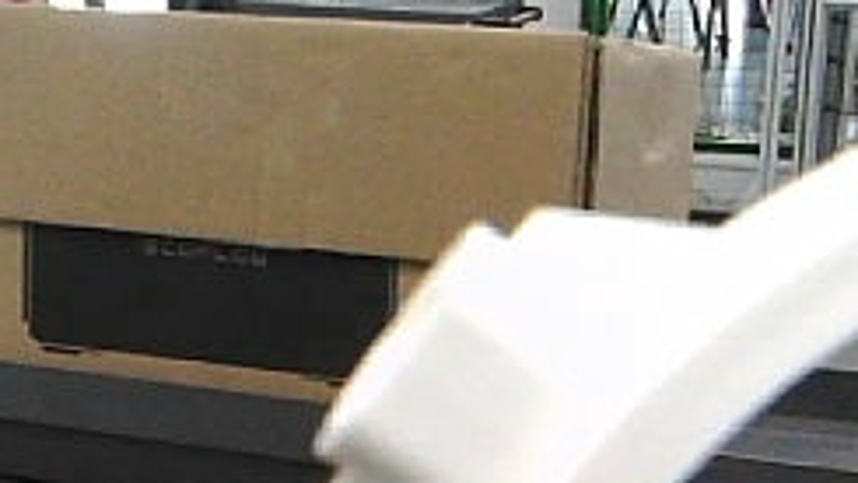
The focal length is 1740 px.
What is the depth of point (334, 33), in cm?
95.9
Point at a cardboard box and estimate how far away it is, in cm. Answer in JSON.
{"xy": [187, 197], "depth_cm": 102.0}
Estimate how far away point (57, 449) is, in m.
1.08
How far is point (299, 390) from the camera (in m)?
1.02
